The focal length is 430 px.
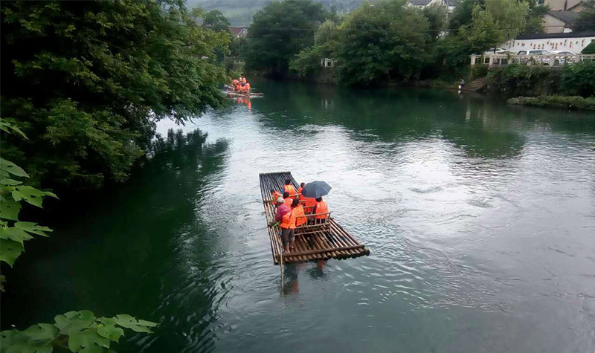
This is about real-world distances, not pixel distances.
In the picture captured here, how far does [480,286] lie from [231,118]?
2535 cm

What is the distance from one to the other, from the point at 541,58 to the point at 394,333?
40680 millimetres

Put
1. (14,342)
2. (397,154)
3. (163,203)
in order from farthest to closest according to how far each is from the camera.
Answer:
1. (397,154)
2. (163,203)
3. (14,342)

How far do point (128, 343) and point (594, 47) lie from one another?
151ft

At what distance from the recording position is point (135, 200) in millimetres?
15281

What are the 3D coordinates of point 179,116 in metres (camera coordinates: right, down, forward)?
(-5.54, -2.83, 20.20)

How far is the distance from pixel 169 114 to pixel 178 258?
1091cm

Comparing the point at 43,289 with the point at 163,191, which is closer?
the point at 43,289

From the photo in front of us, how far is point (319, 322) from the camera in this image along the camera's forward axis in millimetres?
8602

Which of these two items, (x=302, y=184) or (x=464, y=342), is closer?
(x=464, y=342)

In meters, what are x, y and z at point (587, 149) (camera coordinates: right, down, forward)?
(14.57, -1.34, 21.58)

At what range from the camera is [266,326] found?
8.48 meters

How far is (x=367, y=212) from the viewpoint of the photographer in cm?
1407

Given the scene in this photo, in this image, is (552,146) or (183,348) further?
(552,146)

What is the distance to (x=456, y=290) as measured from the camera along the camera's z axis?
9617mm

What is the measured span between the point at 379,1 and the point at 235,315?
52178mm

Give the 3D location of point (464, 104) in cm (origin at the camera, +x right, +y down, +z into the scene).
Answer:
(1477, -638, 3806)

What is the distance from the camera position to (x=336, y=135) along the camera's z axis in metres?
26.5

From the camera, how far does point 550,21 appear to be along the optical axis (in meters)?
61.1

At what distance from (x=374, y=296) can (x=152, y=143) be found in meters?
18.0

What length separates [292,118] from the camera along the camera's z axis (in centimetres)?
3275

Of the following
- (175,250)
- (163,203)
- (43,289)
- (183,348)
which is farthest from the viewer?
(163,203)

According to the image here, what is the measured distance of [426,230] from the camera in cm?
1262
